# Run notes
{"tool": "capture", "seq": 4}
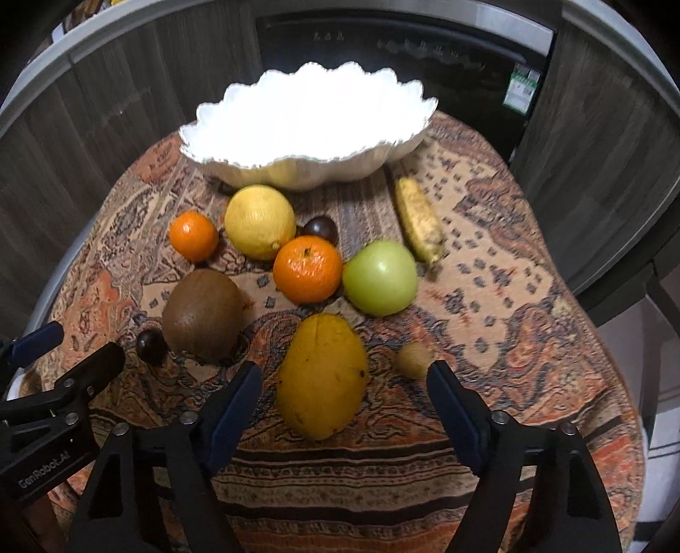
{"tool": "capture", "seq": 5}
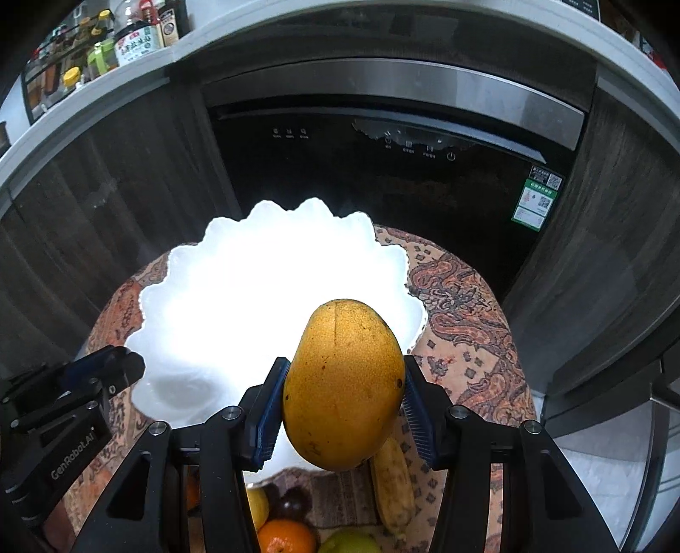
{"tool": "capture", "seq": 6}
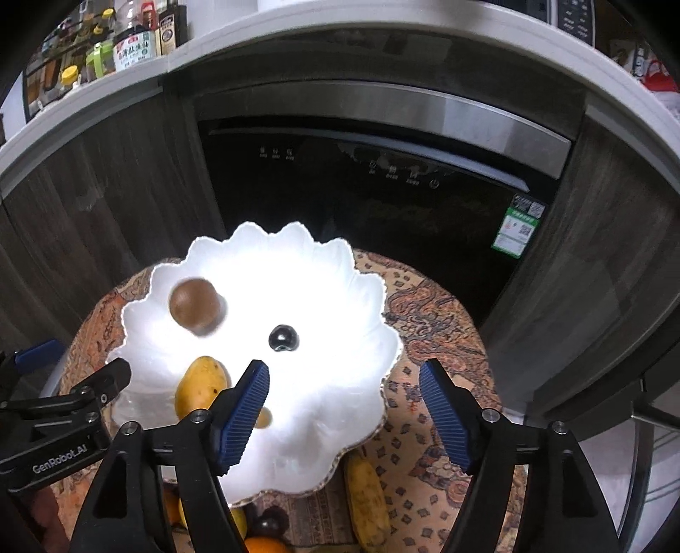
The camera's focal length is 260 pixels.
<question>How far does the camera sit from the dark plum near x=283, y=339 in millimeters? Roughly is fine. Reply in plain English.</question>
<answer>Maybe 248 mm.</answer>
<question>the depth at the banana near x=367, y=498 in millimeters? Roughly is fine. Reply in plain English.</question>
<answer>It's about 156 mm away.</answer>
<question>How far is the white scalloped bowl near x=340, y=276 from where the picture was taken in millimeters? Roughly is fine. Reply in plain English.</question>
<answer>I'd estimate 270 mm.</answer>
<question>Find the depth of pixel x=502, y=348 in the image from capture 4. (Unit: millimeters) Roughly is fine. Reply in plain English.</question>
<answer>Roughly 164 mm from the viewpoint.</answer>
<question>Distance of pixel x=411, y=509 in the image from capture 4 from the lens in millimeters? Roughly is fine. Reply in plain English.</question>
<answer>Estimated at 114 mm.</answer>
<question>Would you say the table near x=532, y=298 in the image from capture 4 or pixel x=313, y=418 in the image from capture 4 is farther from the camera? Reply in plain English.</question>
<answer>The table near x=532, y=298 in the image from capture 4 sits farther back.</answer>
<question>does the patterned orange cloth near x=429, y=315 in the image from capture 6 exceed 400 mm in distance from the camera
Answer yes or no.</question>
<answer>No</answer>
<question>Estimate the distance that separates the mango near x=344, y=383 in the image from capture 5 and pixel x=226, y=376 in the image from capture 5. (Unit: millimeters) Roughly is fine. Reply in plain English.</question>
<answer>Straight line: 195 mm.</answer>
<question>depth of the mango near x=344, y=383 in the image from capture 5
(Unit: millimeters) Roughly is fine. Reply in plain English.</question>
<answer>About 89 mm from the camera.</answer>
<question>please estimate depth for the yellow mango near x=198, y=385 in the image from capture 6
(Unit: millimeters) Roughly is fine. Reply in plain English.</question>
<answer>The depth is 198 mm.</answer>
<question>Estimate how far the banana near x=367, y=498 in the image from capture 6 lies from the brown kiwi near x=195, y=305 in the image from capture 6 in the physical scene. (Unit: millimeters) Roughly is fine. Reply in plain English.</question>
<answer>Estimated: 230 mm.</answer>
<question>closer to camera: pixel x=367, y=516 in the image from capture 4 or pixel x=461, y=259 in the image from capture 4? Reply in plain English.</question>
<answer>Pixel x=367, y=516 in the image from capture 4, it seems.</answer>
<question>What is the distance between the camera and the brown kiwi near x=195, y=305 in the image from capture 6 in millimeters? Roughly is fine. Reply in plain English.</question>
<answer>The brown kiwi near x=195, y=305 in the image from capture 6 sits about 228 mm away.</answer>
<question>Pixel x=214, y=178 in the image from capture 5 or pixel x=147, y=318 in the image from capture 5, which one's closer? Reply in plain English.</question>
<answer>Looks like pixel x=147, y=318 in the image from capture 5.</answer>
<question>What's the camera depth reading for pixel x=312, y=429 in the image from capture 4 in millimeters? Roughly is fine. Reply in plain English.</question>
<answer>Pixel x=312, y=429 in the image from capture 4 sits about 121 mm away.</answer>
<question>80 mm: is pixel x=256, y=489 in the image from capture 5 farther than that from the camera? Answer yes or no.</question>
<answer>Yes</answer>
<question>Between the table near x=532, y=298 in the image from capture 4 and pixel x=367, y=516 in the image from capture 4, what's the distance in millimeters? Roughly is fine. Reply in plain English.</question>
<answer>Estimated: 205 mm.</answer>
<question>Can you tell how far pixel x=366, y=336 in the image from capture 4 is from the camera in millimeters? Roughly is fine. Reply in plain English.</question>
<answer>Looks like 175 mm.</answer>
